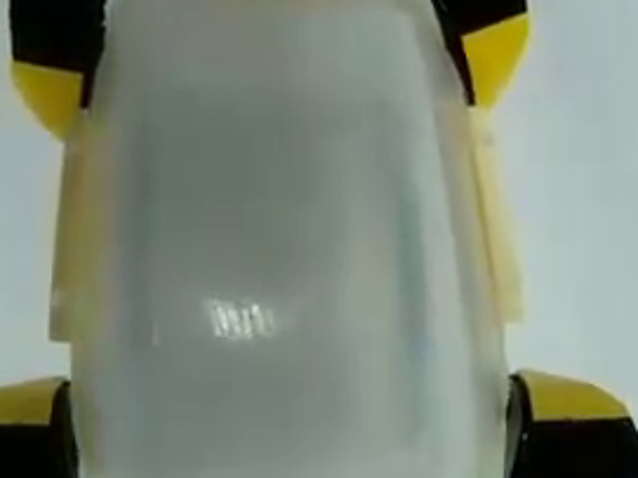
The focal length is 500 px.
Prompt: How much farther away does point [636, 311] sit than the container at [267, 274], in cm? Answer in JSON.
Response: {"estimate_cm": 4.9}

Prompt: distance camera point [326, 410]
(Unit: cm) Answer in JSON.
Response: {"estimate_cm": 15.4}

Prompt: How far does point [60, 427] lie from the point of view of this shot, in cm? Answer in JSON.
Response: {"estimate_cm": 8.5}

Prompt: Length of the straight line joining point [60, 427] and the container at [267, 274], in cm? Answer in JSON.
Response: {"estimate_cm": 8.8}

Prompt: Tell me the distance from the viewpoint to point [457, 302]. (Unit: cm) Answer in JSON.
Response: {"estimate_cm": 16.6}

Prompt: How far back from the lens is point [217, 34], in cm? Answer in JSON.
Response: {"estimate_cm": 17.2}

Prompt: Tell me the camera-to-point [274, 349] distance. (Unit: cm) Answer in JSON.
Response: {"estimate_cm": 15.6}

